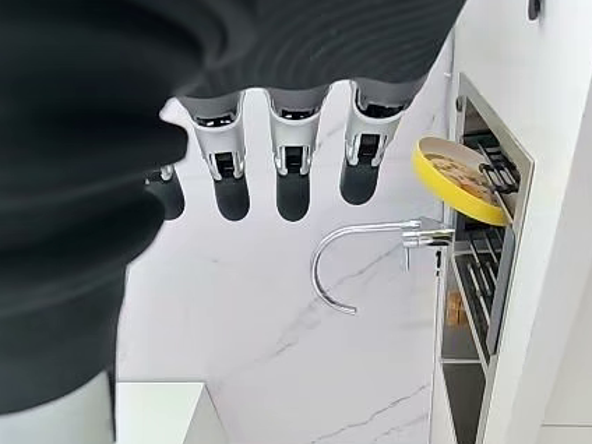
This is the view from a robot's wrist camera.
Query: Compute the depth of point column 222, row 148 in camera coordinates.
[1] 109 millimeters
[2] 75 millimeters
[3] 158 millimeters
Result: 3
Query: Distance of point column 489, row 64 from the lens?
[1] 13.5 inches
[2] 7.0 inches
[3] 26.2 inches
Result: 3
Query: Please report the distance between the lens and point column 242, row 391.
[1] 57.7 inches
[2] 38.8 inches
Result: 1
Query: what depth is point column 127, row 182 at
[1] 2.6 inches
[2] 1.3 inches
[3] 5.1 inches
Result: 1
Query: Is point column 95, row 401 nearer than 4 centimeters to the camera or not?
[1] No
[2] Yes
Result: 1
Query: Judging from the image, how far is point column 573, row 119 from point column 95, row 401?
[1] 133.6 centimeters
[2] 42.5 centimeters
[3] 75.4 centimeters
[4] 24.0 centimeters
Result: 2
